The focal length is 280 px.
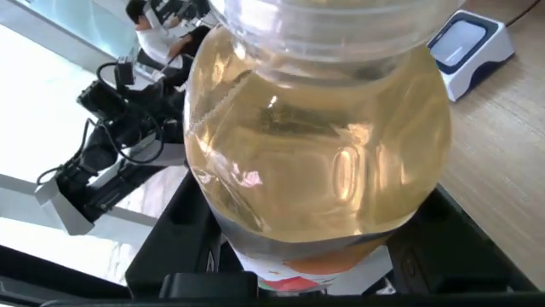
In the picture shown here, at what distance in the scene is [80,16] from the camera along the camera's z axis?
2.278m

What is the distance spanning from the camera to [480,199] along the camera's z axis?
0.390 m

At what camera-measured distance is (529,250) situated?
332 millimetres

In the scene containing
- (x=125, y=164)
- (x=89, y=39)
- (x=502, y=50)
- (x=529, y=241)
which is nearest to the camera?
(x=529, y=241)

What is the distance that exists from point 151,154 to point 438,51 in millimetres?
531

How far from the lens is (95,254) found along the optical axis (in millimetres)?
1961

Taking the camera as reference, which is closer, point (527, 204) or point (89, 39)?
point (527, 204)

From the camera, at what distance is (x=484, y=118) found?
434 mm

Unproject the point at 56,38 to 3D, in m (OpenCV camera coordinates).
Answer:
(-1.637, -0.862, 2.101)

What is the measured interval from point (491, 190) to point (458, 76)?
17.6cm

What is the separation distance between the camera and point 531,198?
352mm

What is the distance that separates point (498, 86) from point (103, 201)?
2.347ft

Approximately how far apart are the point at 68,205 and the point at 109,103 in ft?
0.690

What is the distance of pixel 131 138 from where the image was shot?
1.593ft

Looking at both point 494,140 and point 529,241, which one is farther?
point 494,140

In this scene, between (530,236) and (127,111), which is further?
(127,111)

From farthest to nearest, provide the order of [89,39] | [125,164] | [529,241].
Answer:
[89,39] > [125,164] > [529,241]

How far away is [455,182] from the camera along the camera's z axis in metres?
0.423

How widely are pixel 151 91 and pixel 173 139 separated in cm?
9.1

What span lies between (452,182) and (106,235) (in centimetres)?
152.2

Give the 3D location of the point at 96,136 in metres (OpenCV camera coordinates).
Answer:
(-0.301, -0.028, 0.476)

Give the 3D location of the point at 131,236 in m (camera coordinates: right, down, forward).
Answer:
(-0.734, 0.441, 1.450)

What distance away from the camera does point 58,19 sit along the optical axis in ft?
6.965
